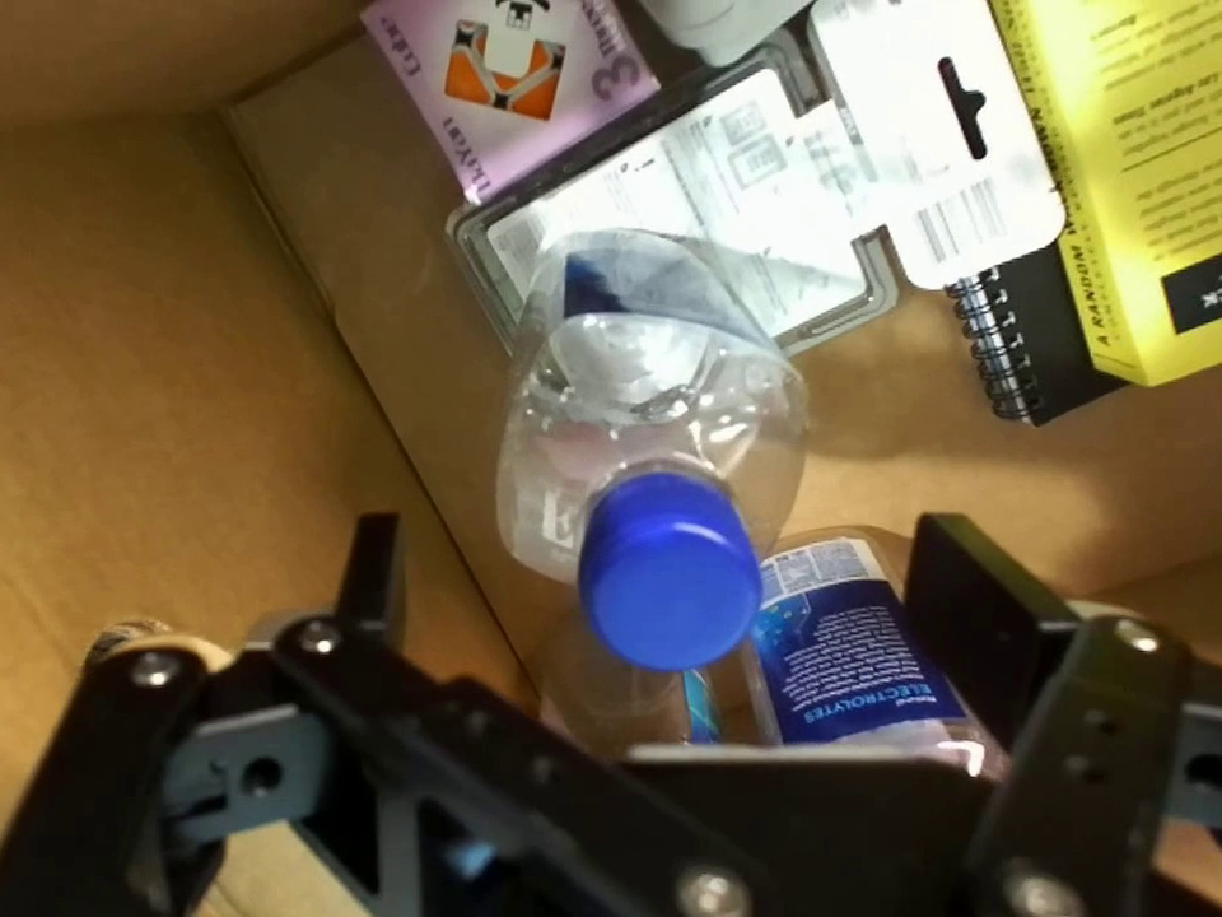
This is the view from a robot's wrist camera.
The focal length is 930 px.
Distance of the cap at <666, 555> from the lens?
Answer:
15.1 cm.
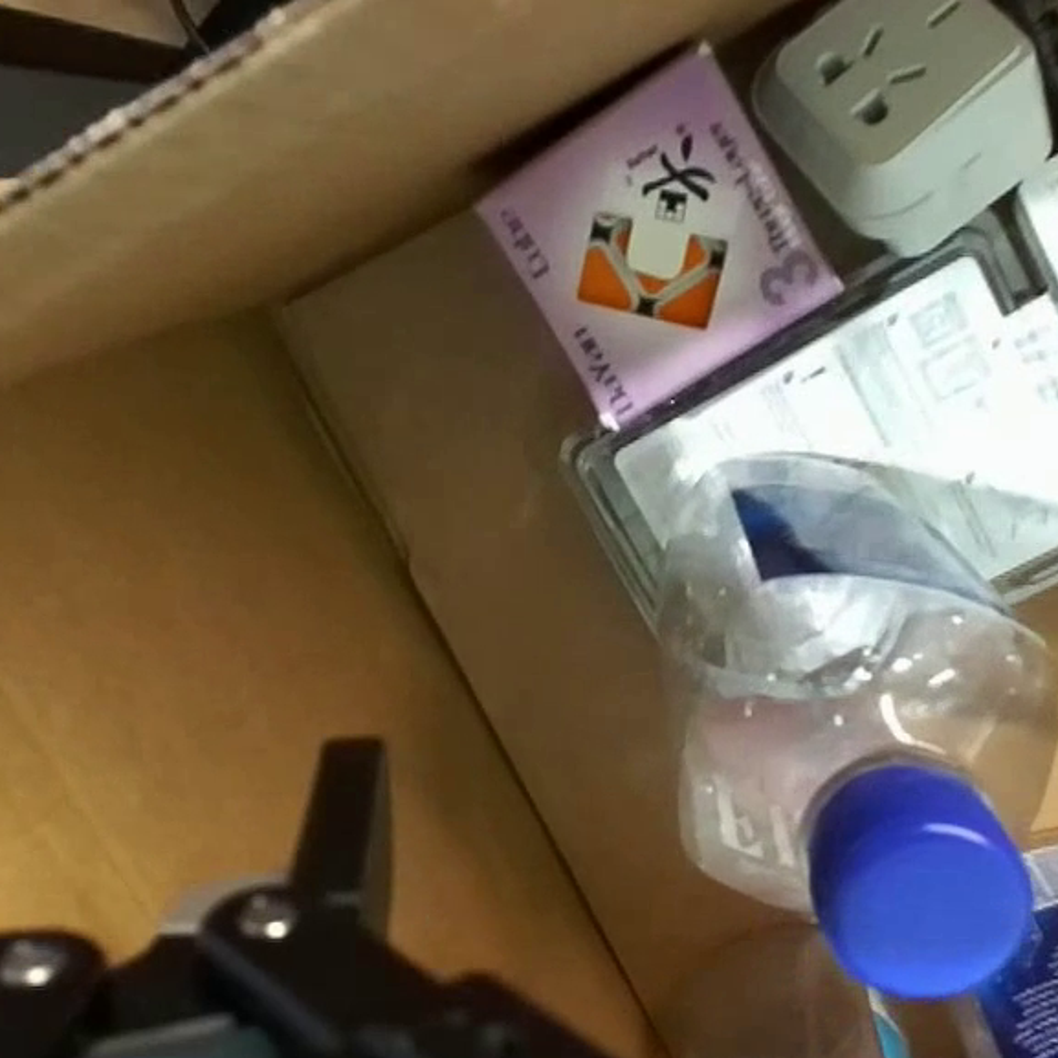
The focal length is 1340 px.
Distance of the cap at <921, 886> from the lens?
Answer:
18.9 cm.
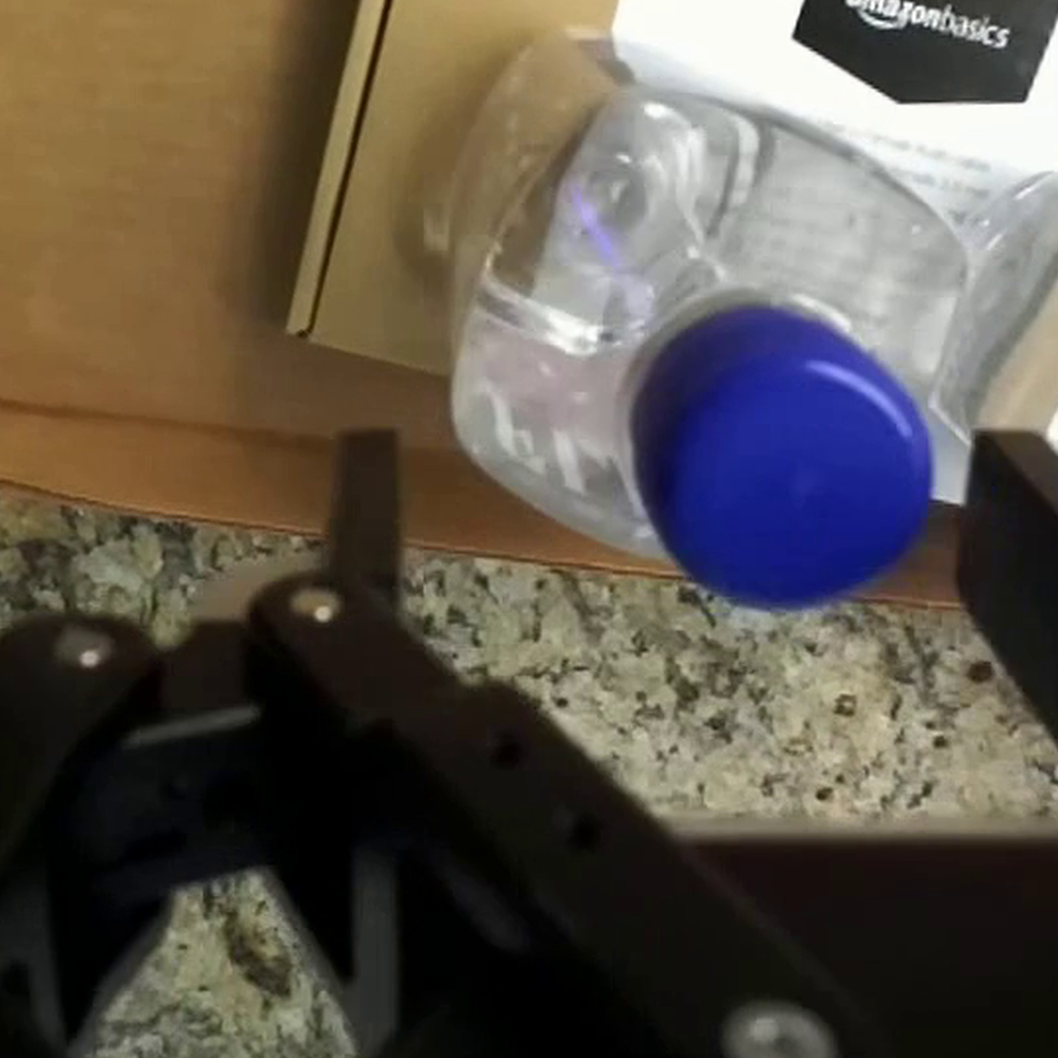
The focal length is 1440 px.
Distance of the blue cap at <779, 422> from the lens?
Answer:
14.3 cm.
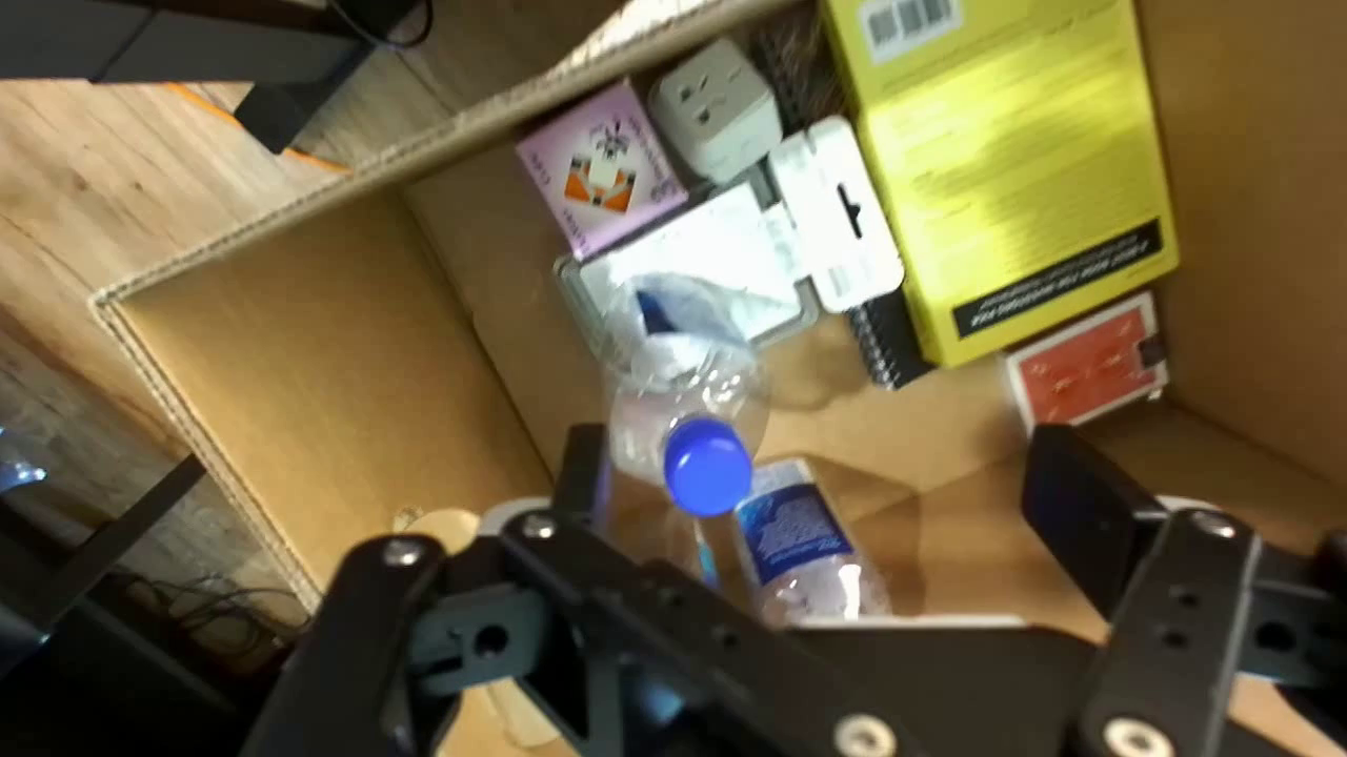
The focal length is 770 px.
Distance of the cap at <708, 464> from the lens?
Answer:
26.2 cm.
